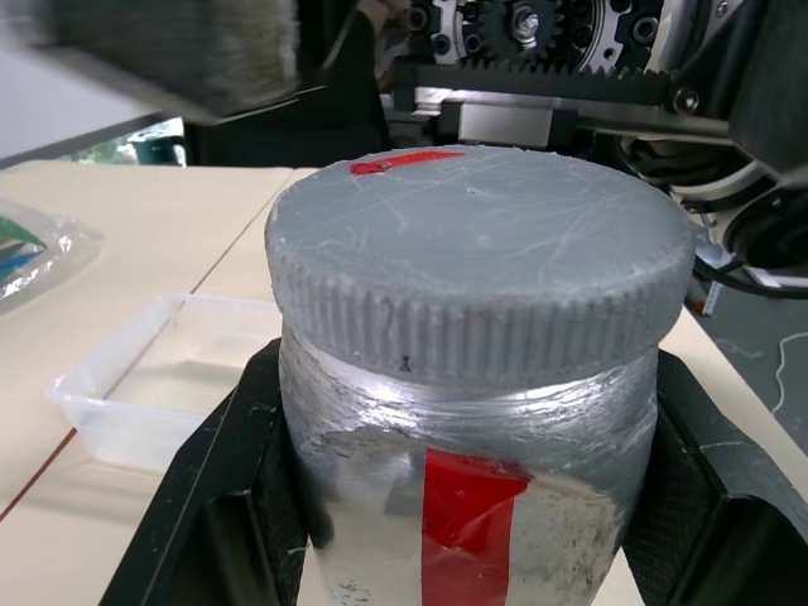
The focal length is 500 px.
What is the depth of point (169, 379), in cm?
29.7
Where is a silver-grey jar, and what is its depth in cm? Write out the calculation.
Position in the image: (469, 504)
Endpoints: (280, 376), (654, 376)
Size in pixels = 654 - 280 = 374 px
True size ≈ 4.8 cm
Depth = focal length × true size / size in pixels = 500 × 4.8 / 374 = 6.4 cm
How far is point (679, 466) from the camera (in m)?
0.062
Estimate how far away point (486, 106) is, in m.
0.102
